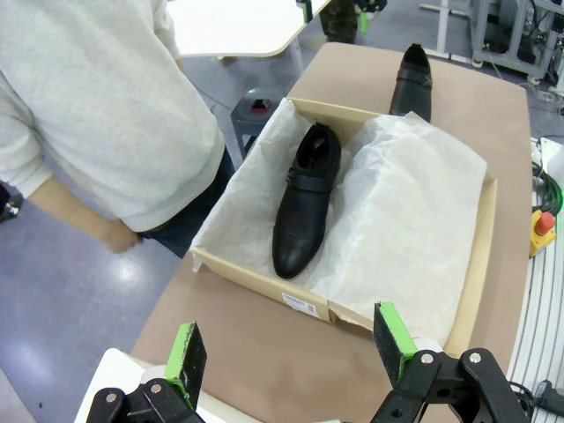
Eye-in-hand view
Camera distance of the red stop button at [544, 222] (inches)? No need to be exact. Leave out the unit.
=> 19
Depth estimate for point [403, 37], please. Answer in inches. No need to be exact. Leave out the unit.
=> 87
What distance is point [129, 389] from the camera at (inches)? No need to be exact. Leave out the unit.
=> 13
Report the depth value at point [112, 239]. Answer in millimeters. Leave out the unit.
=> 680
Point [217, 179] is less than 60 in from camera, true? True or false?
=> True
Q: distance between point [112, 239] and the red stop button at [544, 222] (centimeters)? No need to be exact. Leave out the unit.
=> 95
